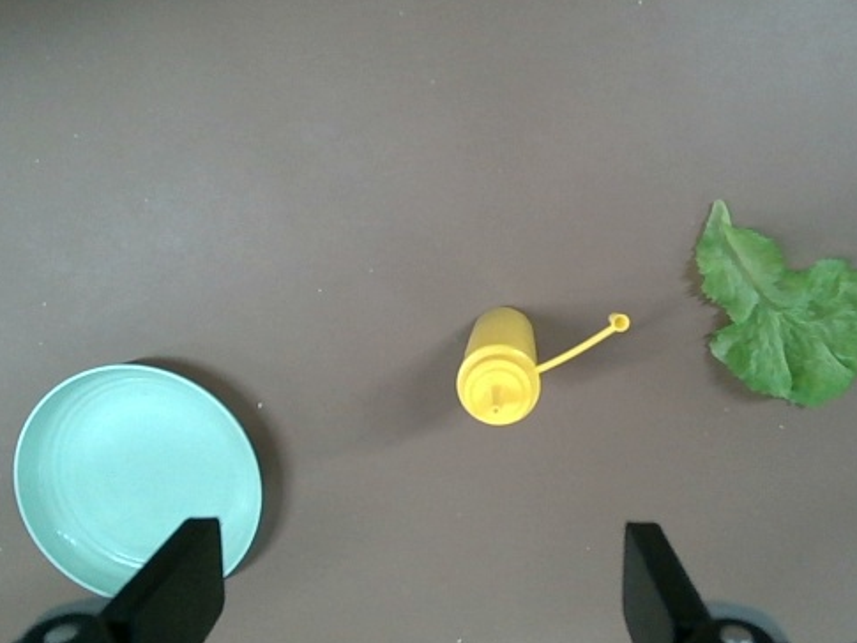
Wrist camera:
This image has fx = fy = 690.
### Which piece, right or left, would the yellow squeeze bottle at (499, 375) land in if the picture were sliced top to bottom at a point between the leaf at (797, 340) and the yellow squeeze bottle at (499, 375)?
Left.

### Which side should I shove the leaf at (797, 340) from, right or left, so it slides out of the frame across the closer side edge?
Left.

